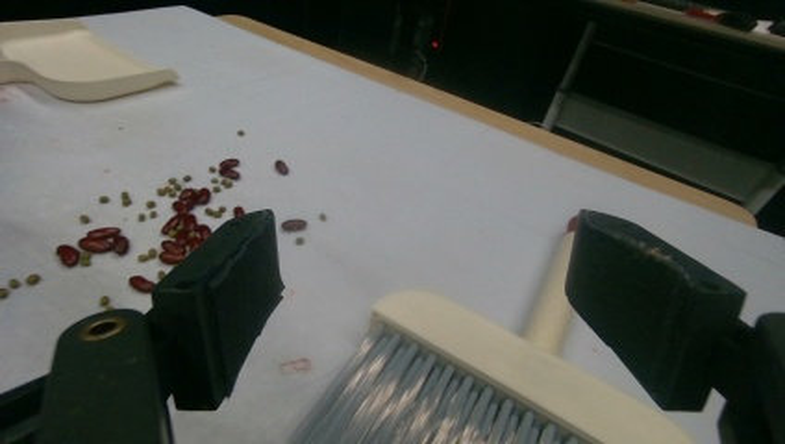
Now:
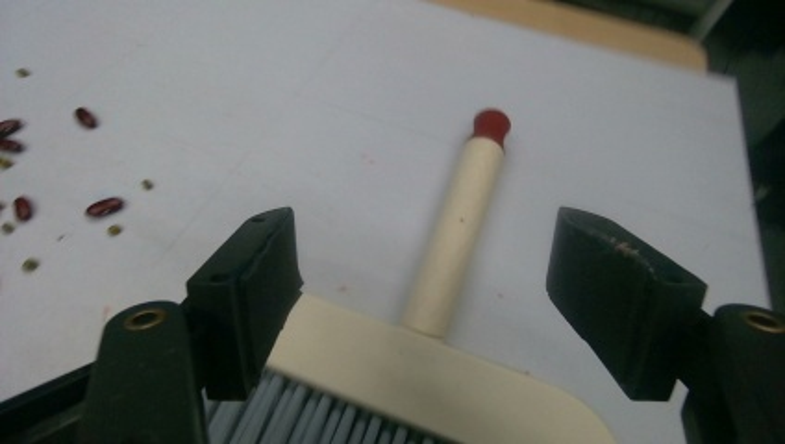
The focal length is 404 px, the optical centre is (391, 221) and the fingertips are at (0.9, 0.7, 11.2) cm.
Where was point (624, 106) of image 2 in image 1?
[688, 237]
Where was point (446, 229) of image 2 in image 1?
[549, 291]
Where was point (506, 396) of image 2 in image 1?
[612, 411]
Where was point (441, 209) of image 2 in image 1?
[543, 279]
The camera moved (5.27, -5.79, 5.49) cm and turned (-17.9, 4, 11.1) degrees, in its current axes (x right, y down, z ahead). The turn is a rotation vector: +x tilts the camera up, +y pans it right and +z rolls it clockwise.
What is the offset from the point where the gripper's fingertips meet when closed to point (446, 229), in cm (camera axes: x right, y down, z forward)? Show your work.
Same point in image 1: (549, 291)
Lens distortion: small
Corrected for the turn = (549, 291) rotated by (17.9, -4, -11.1) degrees = (516, 136)
Shift in y = 136 - 229 = -93 px
Pixels from centre = 136 - 221 = -85 px
Depth = (focal length * move down - pixels from centre * move ahead) / shift = (404 * (-5.79) - (-85) * 5.49) / (-93) = (-2339.16 - (-466.65)) / (-93) = -1872.51 / (-93) = 20.1 cm
Right of the camera = (x - centre x) * depth / focal length = (446 - 391) * 20.1 / 404 = 2.7 cm
Down from the camera = (y - centre y) * depth / focal length = (229 - 221) * 20.1 / 404 = 0.4 cm
Offset = (right, down, depth) - fingertips = (2.7, 0.4, 20.1) - (0.9, 0.7, 11.2) = (1.8, -0.3, 8.9) cm
Between the fingers? no
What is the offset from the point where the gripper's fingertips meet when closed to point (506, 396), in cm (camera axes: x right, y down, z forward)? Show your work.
Same point in image 1: (612, 411)
Lens distortion: small
Corrected for the turn = (612, 411) rotated by (17.9, -4, -11.1) degrees = (580, 232)
Shift in y = 232 - 396 = -164 px
Pixels from centre = 232 - 221 = 11 px
Depth = (focal length * move down - pixels from centre * move ahead) / shift = (404 * (-5.79) - 11 * 5.49) / (-164) = (-2339.16 - 60.39) / (-164) = -2399.55 / (-164) = 14.6 cm
Right of the camera = (x - centre x) * depth / focal length = (506 - 391) * 14.6 / 404 = 4.2 cm
Down from the camera = (y - centre y) * depth / focal length = (396 - 221) * 14.6 / 404 = 6.3 cm
Offset = (right, down, depth) - fingertips = (4.2, 6.3, 14.6) - (0.9, 0.7, 11.2) = (3.3, 5.6, 3.4) cm
Between the fingers? no
